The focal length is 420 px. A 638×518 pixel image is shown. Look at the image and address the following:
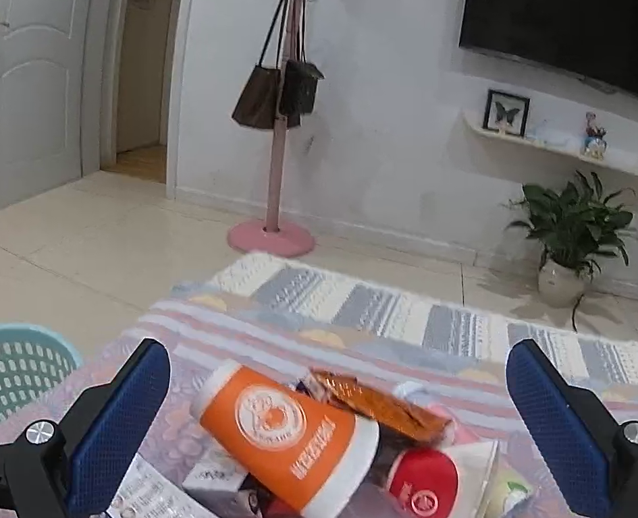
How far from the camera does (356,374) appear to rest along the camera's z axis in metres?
0.46

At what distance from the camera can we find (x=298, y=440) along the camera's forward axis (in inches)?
9.91

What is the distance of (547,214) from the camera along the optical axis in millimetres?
1409

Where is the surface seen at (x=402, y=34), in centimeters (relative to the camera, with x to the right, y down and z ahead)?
(33.9, -92.9, 151.9)

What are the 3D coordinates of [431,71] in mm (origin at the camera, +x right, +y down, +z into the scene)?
(460, -771, 1546)

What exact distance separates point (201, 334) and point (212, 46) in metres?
1.73

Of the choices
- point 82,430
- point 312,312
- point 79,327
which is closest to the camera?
point 82,430

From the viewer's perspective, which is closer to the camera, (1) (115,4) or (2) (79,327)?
(2) (79,327)

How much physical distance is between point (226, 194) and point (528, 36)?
5.170ft

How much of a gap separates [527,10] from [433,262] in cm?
115.2

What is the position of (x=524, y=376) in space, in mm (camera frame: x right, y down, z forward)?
(54, 32, 99)

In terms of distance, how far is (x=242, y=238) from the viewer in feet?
5.64

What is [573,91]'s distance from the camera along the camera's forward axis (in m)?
1.39

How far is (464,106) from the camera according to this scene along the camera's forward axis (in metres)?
1.56

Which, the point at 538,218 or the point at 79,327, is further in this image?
the point at 538,218

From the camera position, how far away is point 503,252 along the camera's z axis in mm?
1733

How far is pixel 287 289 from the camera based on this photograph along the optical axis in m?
0.63

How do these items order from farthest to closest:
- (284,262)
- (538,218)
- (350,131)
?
(350,131) → (538,218) → (284,262)

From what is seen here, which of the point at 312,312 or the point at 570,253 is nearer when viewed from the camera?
the point at 312,312

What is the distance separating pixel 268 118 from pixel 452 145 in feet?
2.51

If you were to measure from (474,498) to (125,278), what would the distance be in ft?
4.40

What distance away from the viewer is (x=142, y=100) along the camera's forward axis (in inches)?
119.81

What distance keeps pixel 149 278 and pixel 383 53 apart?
127.7 centimetres
